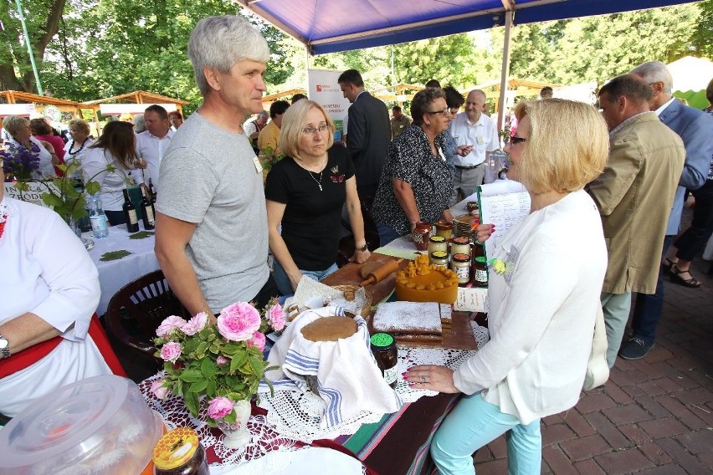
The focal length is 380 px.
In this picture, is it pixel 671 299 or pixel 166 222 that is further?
pixel 671 299

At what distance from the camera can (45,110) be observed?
1126 centimetres

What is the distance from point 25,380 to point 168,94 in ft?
59.0

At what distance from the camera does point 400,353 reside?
4.84ft

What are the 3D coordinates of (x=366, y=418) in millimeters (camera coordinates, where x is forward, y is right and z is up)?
(1169, 29, -553)

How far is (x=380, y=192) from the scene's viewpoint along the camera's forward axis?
3186 millimetres

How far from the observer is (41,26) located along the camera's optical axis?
48.9ft

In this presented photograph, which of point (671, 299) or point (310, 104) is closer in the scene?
point (310, 104)

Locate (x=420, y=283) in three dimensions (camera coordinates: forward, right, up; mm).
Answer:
(1835, 307, -219)

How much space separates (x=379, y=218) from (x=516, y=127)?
1876 millimetres

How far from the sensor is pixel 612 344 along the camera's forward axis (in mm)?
2744

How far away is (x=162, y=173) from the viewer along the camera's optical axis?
4.51ft

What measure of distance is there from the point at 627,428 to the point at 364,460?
2190mm

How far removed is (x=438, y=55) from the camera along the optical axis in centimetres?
2356

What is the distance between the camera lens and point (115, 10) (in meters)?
15.1

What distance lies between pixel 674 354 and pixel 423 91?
115 inches

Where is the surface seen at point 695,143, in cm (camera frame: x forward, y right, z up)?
(288, 254, 71)

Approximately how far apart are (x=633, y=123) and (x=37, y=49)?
19780 mm

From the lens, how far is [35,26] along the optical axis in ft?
46.7

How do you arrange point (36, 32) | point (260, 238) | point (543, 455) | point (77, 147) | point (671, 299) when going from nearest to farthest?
1. point (260, 238)
2. point (543, 455)
3. point (671, 299)
4. point (77, 147)
5. point (36, 32)

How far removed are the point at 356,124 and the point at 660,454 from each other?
13.5 ft

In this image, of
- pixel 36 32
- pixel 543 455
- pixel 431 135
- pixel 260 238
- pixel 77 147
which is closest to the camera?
pixel 260 238

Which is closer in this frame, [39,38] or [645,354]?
[645,354]
